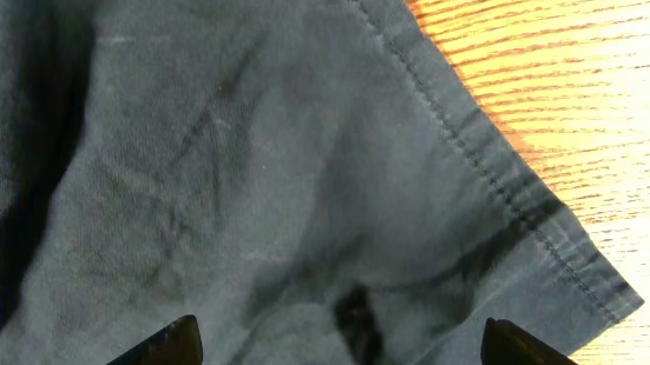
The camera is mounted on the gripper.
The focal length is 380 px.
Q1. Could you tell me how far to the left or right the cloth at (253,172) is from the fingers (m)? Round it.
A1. left by 0.03 metres

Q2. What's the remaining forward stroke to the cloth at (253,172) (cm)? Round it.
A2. 4 centimetres

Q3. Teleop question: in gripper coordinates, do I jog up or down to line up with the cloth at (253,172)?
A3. up

